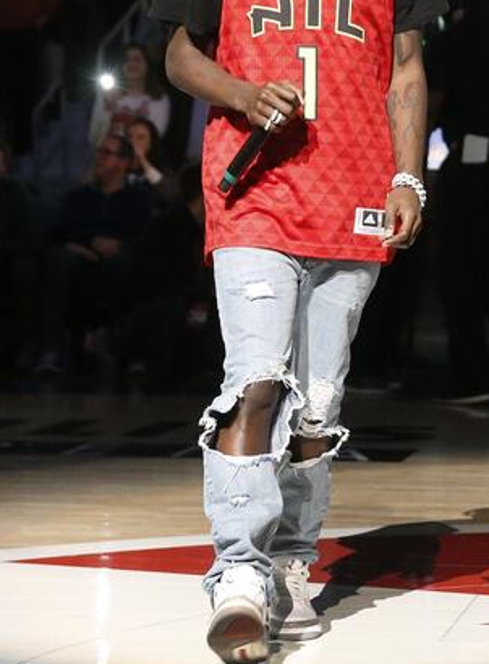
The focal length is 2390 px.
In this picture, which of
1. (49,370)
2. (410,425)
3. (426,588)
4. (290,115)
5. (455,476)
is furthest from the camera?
(49,370)

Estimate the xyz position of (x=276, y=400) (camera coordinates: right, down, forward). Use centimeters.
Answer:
(7, 14, 497)

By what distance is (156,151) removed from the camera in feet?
44.7

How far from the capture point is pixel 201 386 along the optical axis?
12166 mm

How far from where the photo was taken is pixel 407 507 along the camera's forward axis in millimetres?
7462

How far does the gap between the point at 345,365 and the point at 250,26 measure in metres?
0.78

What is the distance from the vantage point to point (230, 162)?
4.98 m

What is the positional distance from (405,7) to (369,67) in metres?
0.20

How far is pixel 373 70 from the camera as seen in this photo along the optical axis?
511cm

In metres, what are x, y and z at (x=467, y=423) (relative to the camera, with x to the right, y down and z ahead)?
(0.96, 0.40, 10.34)

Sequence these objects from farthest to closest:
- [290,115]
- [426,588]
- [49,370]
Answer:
[49,370], [426,588], [290,115]

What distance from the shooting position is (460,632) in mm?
5160

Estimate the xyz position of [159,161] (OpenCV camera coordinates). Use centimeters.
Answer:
(-49, -98, 1361)

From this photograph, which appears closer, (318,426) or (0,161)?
(318,426)

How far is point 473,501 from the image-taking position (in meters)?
7.65

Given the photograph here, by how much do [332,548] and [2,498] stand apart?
1540 millimetres

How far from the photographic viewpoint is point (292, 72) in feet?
16.5

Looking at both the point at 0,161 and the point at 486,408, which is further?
the point at 0,161

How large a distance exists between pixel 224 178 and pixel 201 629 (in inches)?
39.4

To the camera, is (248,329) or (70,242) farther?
(70,242)

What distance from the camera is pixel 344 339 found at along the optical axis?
5.16 m

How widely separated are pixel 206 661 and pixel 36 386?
740cm

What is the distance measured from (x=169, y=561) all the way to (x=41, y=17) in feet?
30.2
